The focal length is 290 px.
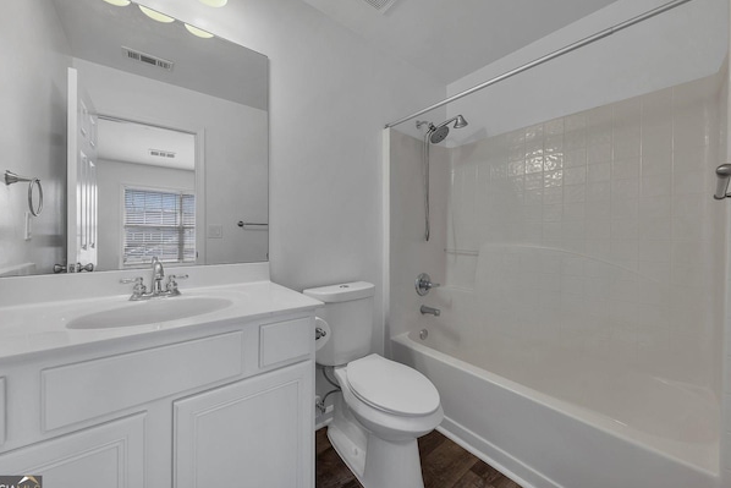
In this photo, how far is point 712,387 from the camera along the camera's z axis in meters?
1.30

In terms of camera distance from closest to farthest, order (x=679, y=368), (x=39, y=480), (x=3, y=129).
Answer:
(x=39, y=480), (x=3, y=129), (x=679, y=368)

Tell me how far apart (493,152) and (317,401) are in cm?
195

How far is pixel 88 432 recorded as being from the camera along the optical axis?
0.64 meters

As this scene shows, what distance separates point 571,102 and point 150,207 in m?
2.26

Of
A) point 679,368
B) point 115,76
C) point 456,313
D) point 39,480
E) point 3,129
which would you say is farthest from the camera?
point 456,313

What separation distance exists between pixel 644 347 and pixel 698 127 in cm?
105

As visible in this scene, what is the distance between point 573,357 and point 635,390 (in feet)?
0.87

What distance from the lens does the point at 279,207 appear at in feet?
4.72

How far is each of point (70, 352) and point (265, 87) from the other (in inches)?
50.2

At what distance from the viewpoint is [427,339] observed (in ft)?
6.74

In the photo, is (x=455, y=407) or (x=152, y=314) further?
(x=455, y=407)

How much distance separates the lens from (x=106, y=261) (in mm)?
1049

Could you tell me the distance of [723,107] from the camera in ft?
3.90

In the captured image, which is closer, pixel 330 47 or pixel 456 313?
pixel 330 47

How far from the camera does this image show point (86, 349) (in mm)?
618

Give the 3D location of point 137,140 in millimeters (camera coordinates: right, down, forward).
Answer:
(-911, -414, 1117)

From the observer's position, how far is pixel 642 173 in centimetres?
150

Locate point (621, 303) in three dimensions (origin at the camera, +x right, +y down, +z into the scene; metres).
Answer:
(1.32, 0.31, 1.55)

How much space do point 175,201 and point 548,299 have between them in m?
2.06

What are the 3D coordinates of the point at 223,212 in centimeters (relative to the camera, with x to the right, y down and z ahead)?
(-66, -15, 131)

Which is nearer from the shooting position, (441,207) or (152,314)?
(152,314)

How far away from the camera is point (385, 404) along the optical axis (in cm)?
109
